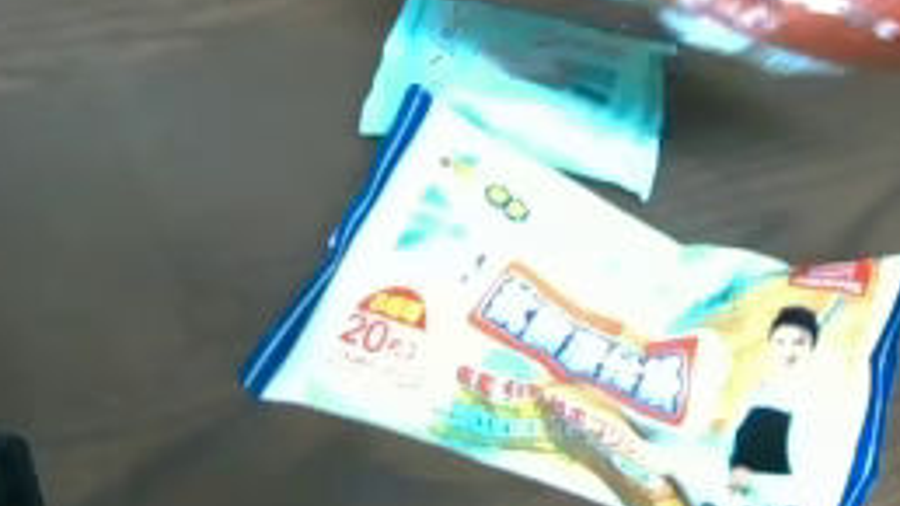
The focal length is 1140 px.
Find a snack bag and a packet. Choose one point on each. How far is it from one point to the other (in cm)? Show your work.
Snack bag: pixel (647, 371), depth ~ 39.7 cm
Packet: pixel (559, 82), depth ~ 51.8 cm
Difference across the image ~ 10.8 cm
Depth difference = 51.8 - 39.7 = 12.1 cm
Straight-line distance = sqrt(difference across the image**2 + depth difference**2) = sqrt(10.8**2 + 12.1**2) = 16.2 cm
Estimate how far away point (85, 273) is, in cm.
44.5
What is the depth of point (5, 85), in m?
0.500
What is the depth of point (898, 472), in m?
0.417
